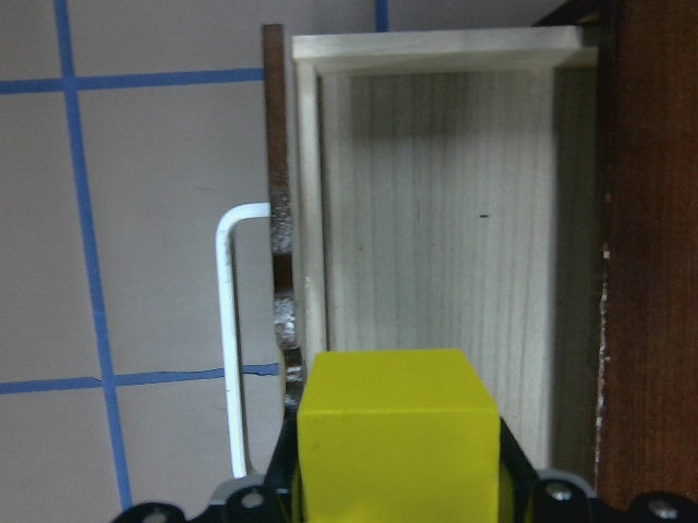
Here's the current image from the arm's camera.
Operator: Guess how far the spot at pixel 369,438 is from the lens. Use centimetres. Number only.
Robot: 12.8
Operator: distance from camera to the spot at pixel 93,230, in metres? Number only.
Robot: 0.403
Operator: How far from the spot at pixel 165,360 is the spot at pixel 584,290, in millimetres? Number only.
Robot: 326
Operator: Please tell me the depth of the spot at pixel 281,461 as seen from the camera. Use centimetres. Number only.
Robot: 12.8
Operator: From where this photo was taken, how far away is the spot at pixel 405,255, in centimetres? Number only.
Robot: 29.6
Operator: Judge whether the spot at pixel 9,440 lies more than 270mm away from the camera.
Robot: yes
